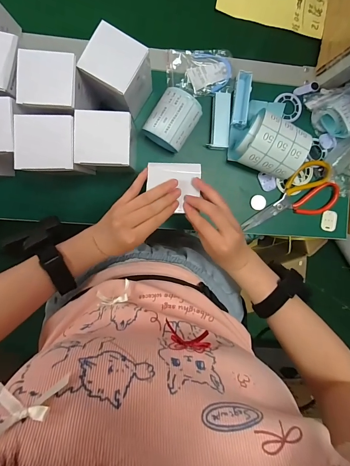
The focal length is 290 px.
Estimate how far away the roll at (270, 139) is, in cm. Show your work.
Opposite edges: (240, 130), (301, 164)
Actual span ≈ 12.8 cm
Apparent span = √((301 - 240)² + (164 - 130)²) = 70 px
Depth = focal length · actual span / apparent span = 290 · 12.8 / 70 = 53.0 cm
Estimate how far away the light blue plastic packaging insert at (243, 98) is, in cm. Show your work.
Opposite edges: (245, 71), (237, 126)
Actual span ≈ 10.6 cm
Apparent span = √((245 - 237)² + (126 - 71)²) = 56 px
Depth = focal length · actual span / apparent span = 290 · 10.6 / 56 = 54.9 cm
